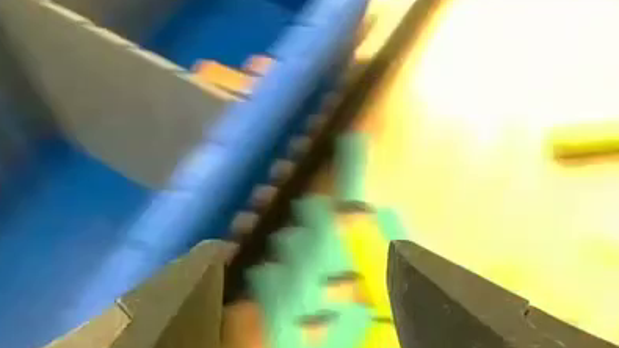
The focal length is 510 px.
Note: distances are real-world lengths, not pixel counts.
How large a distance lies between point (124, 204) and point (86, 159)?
0.059 metres

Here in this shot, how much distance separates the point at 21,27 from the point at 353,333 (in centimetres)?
29.6

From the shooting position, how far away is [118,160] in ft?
1.279

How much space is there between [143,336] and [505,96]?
0.450 m

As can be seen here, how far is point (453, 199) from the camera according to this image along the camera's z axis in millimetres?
403

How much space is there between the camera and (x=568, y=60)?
1.541ft

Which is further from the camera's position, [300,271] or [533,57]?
[533,57]

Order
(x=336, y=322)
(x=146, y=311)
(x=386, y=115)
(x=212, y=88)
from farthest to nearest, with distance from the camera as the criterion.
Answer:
(x=386, y=115), (x=336, y=322), (x=212, y=88), (x=146, y=311)

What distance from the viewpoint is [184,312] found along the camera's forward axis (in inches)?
2.80

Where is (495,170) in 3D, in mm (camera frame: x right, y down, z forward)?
(144, -3, 414)

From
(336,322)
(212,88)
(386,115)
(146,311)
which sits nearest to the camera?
(146,311)

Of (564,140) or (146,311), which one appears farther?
(564,140)

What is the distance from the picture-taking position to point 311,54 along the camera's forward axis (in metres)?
0.279

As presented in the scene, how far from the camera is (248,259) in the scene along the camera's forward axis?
0.392 meters

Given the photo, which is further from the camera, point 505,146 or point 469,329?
point 505,146

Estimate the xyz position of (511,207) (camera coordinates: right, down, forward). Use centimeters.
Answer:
(14.7, 2.5, 39.0)

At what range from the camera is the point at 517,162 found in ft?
1.363

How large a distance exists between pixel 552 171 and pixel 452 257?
107 mm

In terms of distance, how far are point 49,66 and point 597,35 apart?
0.462 m

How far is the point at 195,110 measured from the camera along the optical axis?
28.5 cm

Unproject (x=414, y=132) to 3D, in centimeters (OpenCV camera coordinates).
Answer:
(8.9, -3.6, 45.3)

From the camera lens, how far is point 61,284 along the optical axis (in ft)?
1.151

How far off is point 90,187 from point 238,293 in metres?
0.149
